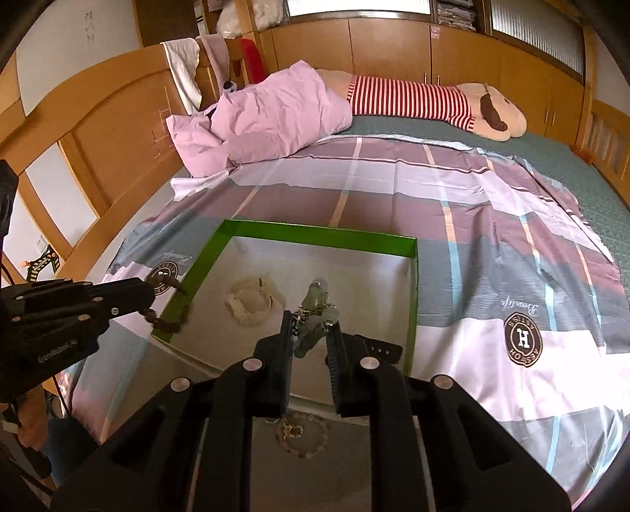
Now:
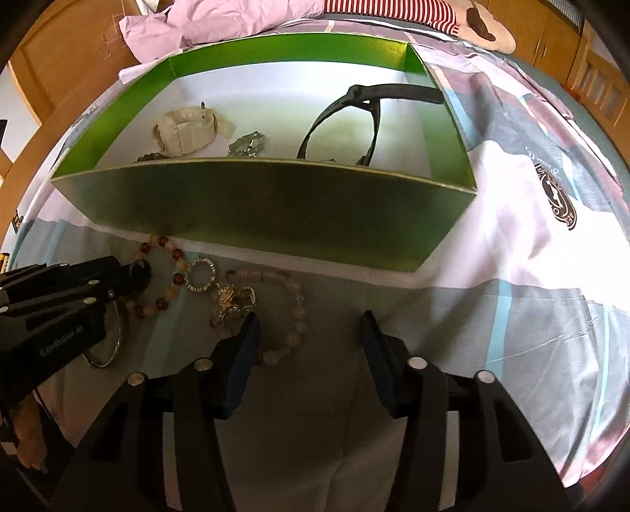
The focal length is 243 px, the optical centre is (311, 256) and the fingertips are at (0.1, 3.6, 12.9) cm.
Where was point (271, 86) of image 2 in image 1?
[309, 259]
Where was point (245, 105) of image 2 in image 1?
[291, 276]
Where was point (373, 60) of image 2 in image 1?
[387, 250]
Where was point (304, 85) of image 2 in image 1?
[335, 261]
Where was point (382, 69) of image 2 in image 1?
[394, 256]
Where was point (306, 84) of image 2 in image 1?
[336, 261]
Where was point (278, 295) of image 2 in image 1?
[315, 429]
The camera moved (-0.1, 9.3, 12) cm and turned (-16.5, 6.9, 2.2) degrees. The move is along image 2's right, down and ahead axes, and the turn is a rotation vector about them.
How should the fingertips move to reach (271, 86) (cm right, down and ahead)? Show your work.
In image 1: (309, 259)
Lens distortion: too large to triangulate
Estimated depth ≈ 21.6 cm
Right of the camera ≈ -4.4 cm
Down from the camera ≈ -18.6 cm
From the fingertips = (right, down, depth) - fingertips = (-4.4, -18.6, 21.6) - (0.1, 3.6, 12.9) = (-4.5, -22.2, 8.7) cm
Would the fingertips close on that exact spot? no
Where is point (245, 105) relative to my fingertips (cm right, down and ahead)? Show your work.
In image 1: (291, 276)
Lens distortion: too large to triangulate
Estimated depth ≈ 21.3 cm
Right of the camera ≈ -6.9 cm
Down from the camera ≈ -15.9 cm
From the fingertips = (right, down, depth) - fingertips = (-6.9, -15.9, 21.3) - (0.1, 3.6, 12.9) = (-7.0, -19.5, 8.4) cm
Would the fingertips close on that exact spot? no
